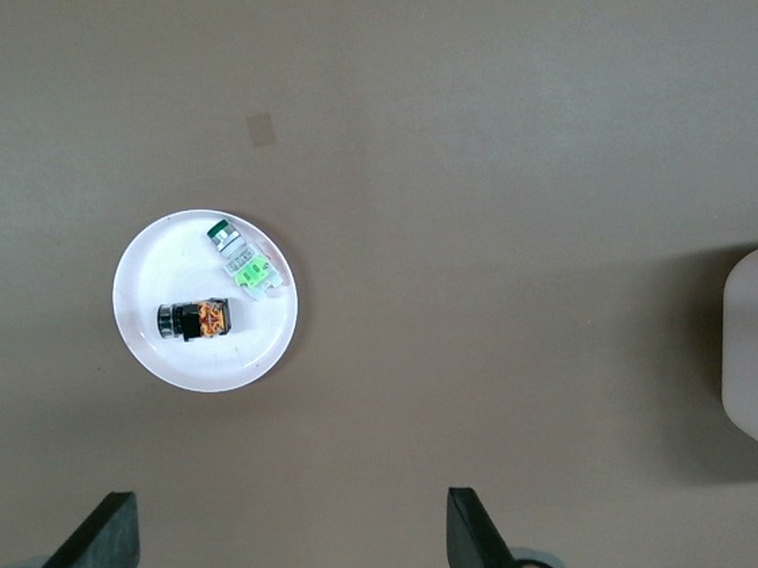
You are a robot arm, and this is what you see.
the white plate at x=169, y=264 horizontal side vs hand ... left
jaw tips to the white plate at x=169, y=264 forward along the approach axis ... 14.9 inches
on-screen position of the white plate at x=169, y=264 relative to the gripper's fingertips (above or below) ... above
